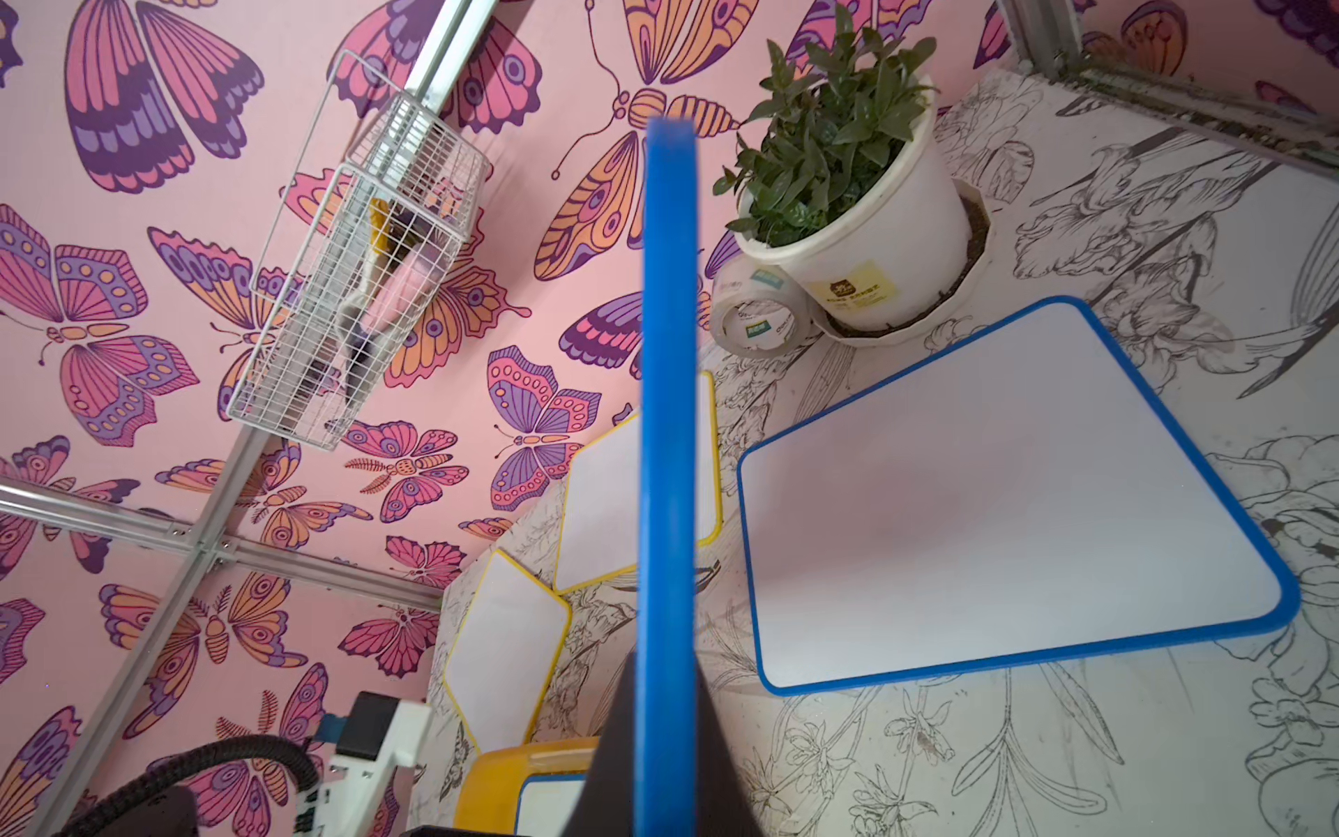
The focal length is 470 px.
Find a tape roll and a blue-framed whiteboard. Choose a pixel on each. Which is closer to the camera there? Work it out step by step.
Tape roll: at (746, 294), depth ≈ 45.2 cm
Blue-framed whiteboard: at (992, 515), depth ≈ 31.4 cm
Comparison: 31.4 < 45.2
Closer to the camera: blue-framed whiteboard
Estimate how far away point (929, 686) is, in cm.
30.2
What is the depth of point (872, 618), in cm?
34.3
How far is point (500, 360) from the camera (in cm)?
63.5
